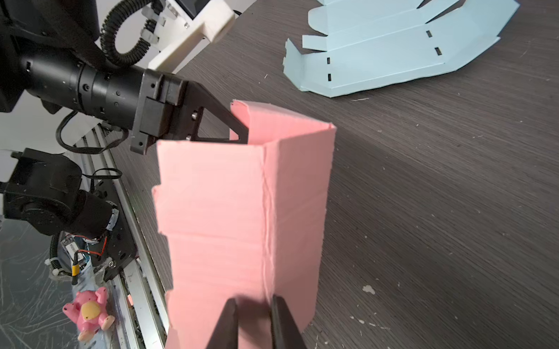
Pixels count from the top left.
Relative to the camera, the pink box at 226,215 sits at a depth of 4 in.
Along the camera's viewing axis, pixel 471,307 is 9 in out.
The direct distance between the pink box at 226,215 and pixel 315,82 works out to 13 in.
